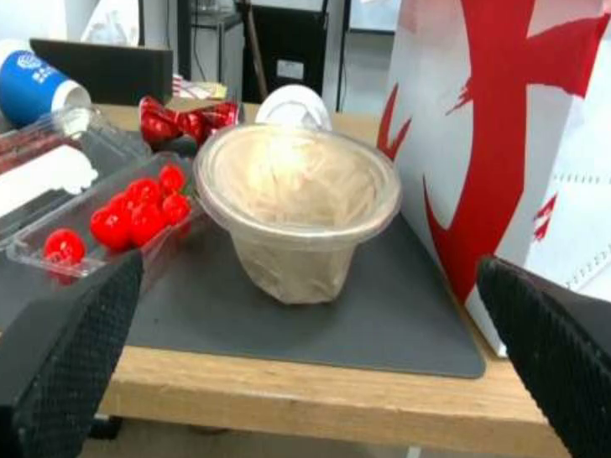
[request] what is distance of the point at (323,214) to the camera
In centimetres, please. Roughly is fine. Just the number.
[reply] 34
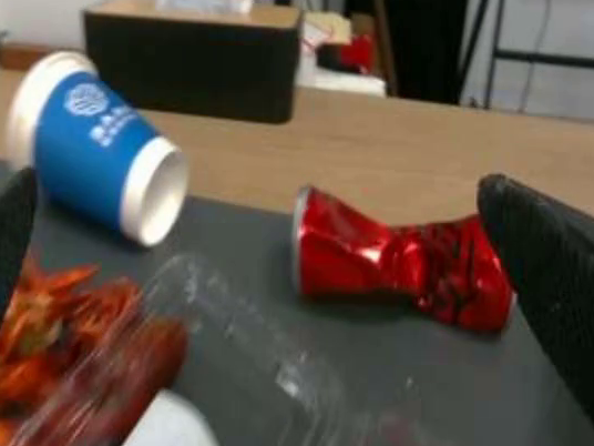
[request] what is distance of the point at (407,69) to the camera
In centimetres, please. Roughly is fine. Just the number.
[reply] 269
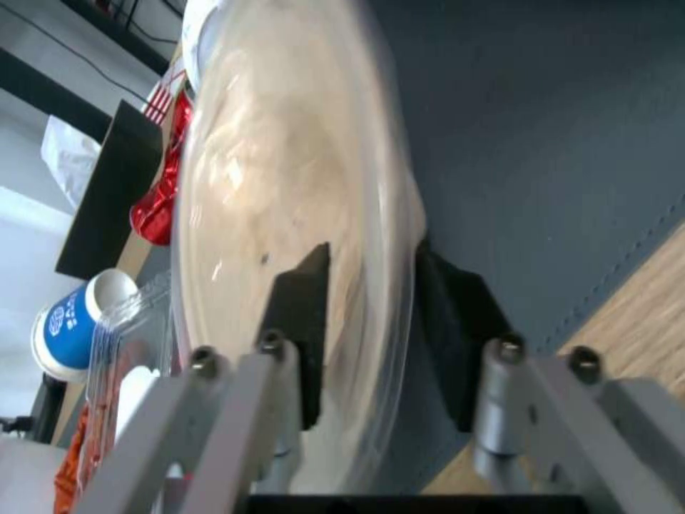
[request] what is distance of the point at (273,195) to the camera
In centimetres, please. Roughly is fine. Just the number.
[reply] 17
